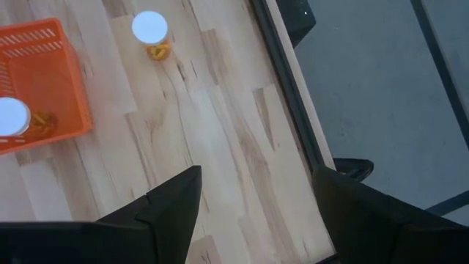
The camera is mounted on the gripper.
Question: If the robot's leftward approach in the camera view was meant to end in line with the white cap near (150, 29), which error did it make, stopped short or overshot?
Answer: stopped short

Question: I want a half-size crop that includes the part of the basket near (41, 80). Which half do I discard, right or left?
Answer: right

